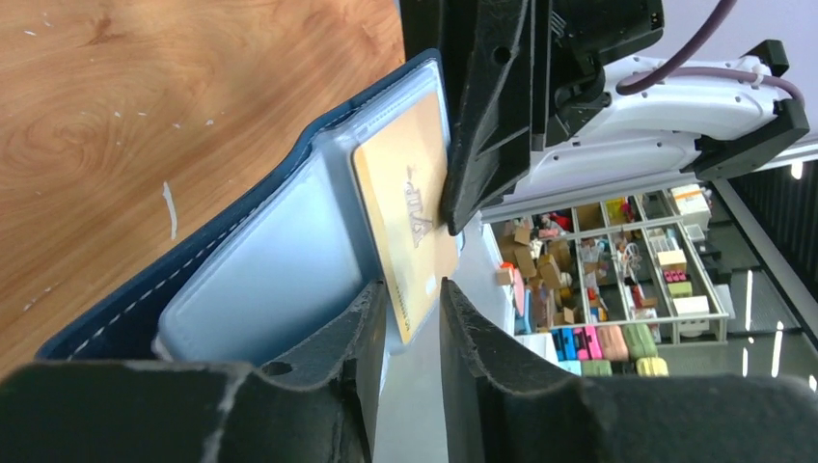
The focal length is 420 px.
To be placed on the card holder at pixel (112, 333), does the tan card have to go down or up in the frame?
down
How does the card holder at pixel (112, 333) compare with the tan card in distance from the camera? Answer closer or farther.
closer
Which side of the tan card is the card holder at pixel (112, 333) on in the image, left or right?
left
